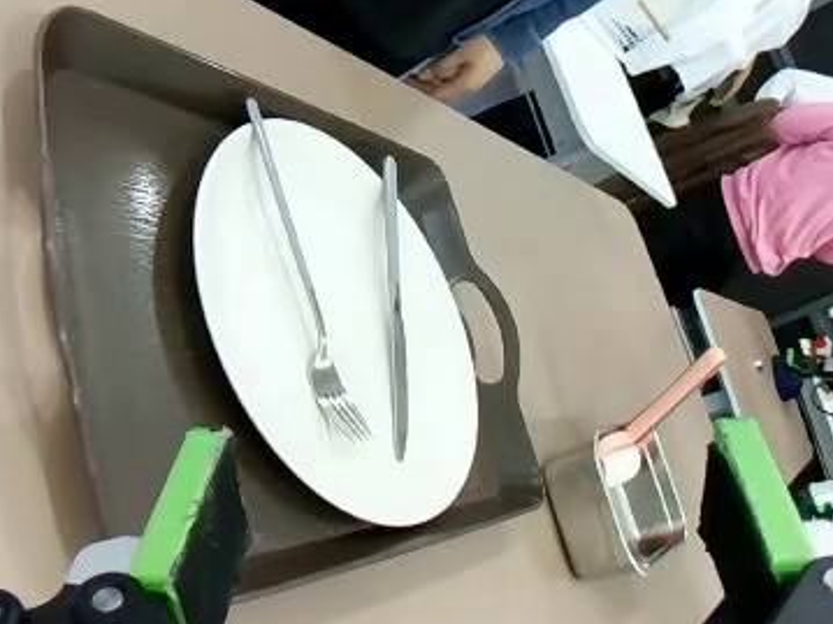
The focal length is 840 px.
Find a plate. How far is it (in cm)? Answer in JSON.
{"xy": [342, 226], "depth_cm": 53.8}
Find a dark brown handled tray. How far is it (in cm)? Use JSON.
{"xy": [105, 244], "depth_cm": 37.2}
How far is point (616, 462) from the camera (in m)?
0.682
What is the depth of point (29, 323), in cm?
31.8
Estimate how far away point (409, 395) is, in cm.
52.6
